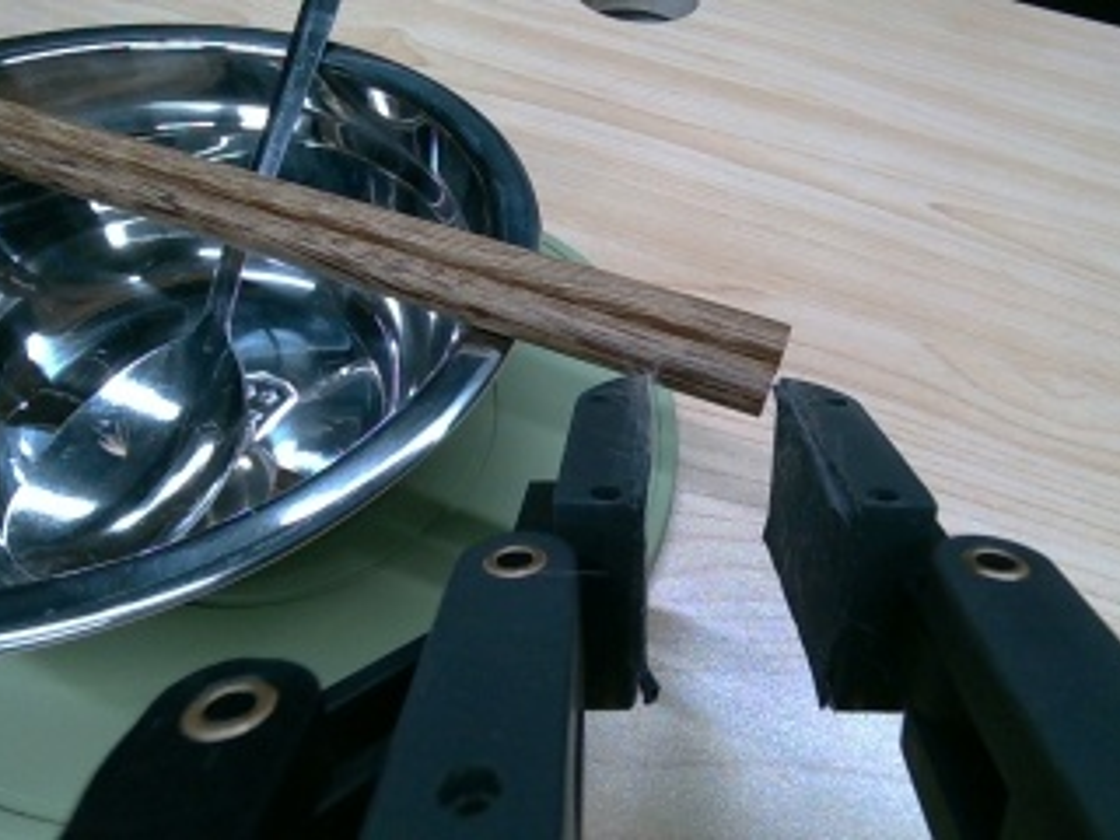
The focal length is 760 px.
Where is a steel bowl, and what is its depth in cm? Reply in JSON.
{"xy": [54, 281], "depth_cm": 15.2}
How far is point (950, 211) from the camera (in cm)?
23.6
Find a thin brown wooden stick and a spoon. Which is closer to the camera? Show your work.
Thin brown wooden stick: at (582, 309), depth ≈ 9.5 cm
Spoon: at (124, 481), depth ≈ 13.4 cm
Comparison: 9.5 < 13.4
Closer to the camera: thin brown wooden stick
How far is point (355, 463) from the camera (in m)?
0.097
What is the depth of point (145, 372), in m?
0.147
